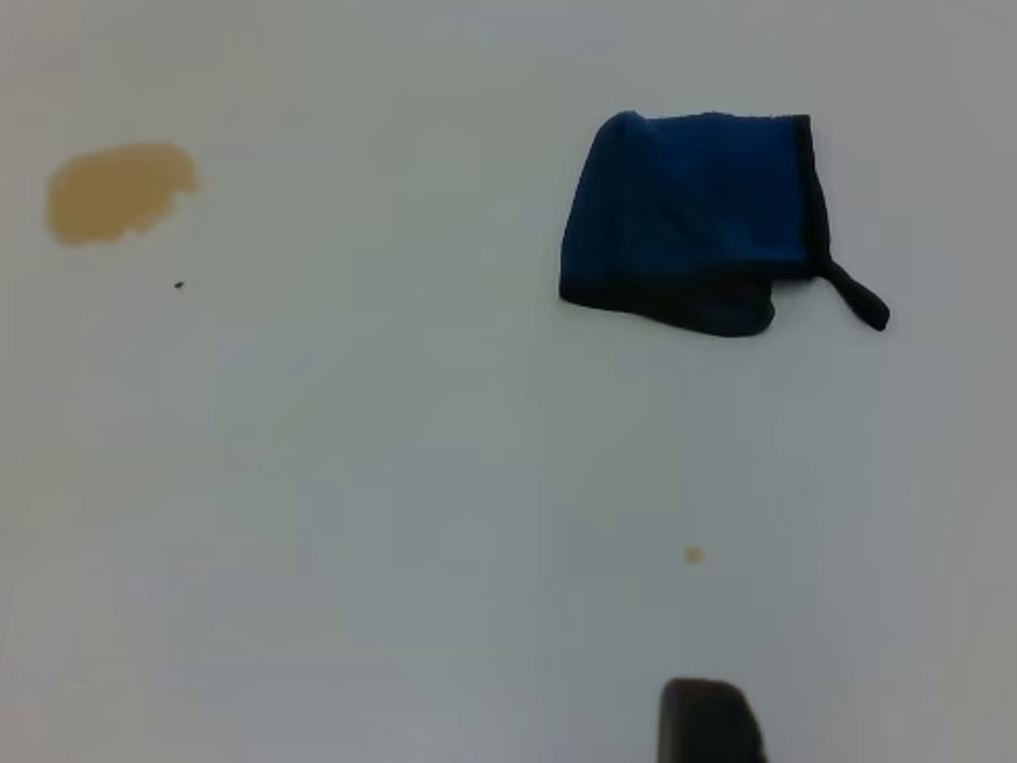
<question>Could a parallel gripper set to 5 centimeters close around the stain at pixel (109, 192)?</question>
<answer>nope</answer>
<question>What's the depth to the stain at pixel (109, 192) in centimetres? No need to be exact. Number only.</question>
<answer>62</answer>
